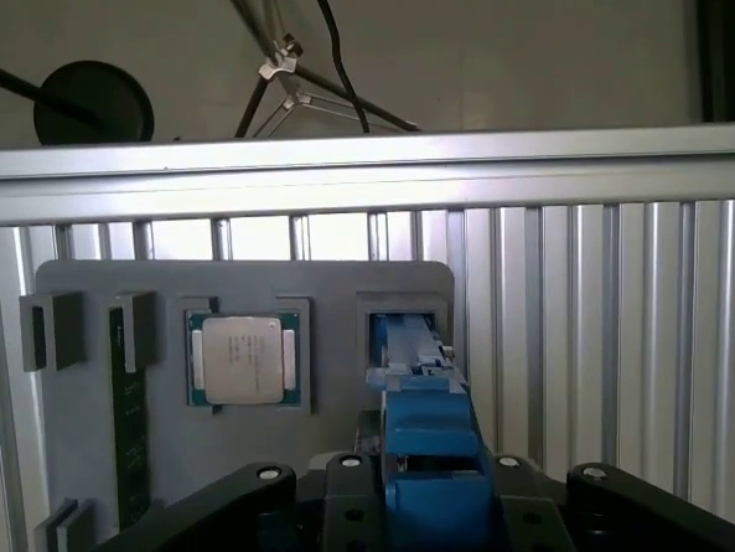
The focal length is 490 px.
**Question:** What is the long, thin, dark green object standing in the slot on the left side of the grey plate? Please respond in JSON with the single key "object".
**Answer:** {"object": "memory module"}

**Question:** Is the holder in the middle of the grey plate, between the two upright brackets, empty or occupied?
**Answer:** The holder is occupied by a square component with a metal lid.

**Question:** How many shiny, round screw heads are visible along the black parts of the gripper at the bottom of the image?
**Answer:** Four

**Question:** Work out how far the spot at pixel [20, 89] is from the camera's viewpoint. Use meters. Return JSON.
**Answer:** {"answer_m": 0.854}

